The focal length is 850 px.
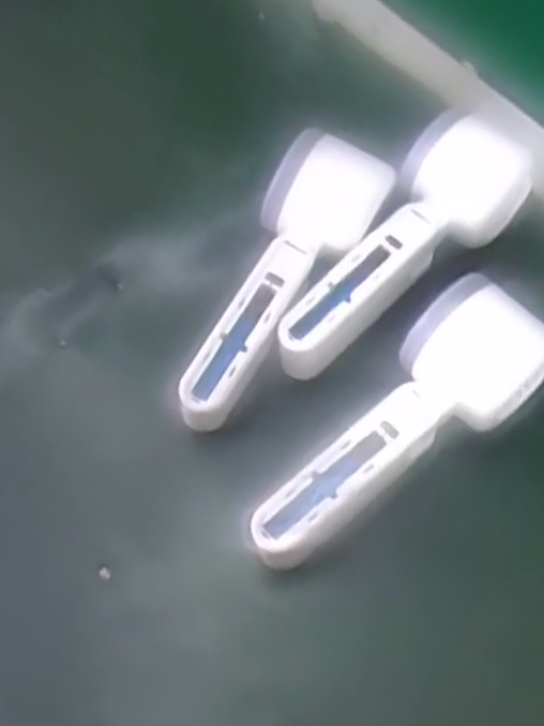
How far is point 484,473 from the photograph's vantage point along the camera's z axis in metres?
0.415

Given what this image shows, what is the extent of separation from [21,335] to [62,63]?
1.025 ft

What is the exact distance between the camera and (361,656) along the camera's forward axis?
0.388 m

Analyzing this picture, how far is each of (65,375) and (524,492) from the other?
0.234 meters

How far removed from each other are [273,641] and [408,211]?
0.215 meters

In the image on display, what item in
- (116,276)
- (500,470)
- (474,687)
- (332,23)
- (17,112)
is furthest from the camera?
(17,112)

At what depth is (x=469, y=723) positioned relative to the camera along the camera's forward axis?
37.1cm

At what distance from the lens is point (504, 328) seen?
1.286ft

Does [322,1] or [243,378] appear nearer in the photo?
[243,378]

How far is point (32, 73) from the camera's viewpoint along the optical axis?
651 mm

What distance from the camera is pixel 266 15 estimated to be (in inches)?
21.43

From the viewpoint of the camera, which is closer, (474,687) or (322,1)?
(474,687)

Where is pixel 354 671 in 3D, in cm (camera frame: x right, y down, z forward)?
(3.6, 13.6, 38.6)

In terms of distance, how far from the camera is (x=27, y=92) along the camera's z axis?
0.645 m

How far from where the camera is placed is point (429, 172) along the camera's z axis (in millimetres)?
440

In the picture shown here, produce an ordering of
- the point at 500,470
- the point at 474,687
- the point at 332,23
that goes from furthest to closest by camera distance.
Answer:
the point at 332,23, the point at 500,470, the point at 474,687

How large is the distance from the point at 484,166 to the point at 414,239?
0.052 m

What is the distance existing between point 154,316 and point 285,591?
159mm

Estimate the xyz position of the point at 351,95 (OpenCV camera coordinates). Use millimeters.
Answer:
(49, -166, 531)

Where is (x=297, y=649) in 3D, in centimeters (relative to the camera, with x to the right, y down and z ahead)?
(1.1, 12.9, 39.2)

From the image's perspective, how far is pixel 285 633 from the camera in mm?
396

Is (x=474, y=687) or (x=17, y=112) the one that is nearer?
(x=474, y=687)

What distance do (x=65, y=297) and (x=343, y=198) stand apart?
0.157 meters
